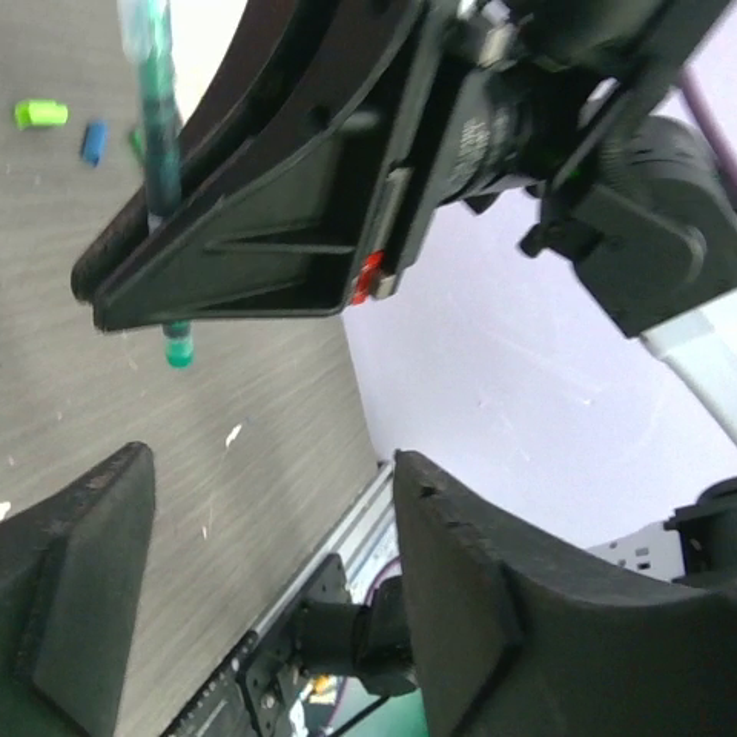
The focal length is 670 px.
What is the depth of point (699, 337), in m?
0.274
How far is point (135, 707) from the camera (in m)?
0.431
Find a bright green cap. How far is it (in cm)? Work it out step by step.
Position in the image: (40, 114)
Endpoints: (14, 114), (68, 114)
Span in the image = 68 - 14 = 54 px
Real span: about 3.5 cm
Distance from the camera = focal length * real span / span in the image = 670 * 3.5 / 54 = 43.4 cm
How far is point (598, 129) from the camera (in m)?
0.242
